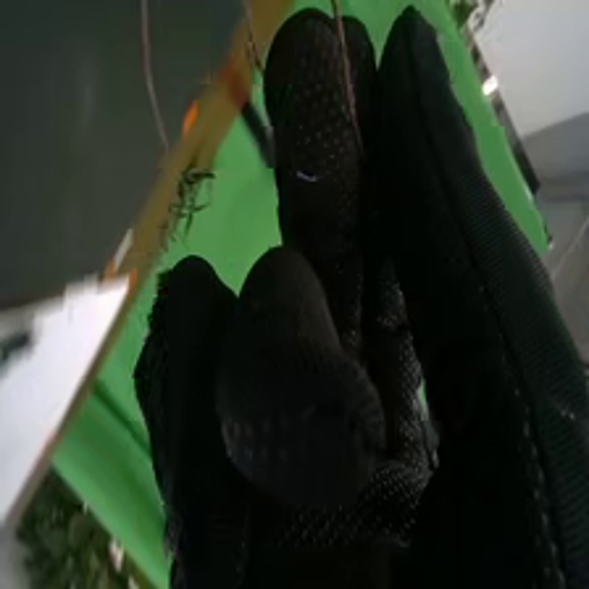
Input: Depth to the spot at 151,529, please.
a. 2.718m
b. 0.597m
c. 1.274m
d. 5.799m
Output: c
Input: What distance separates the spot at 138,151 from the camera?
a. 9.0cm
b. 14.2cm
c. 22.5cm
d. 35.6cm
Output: c
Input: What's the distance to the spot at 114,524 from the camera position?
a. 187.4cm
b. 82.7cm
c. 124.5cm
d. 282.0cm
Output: c
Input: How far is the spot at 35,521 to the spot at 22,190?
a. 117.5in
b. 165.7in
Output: a
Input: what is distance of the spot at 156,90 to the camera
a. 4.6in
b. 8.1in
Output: b
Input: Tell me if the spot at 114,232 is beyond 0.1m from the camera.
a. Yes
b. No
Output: a
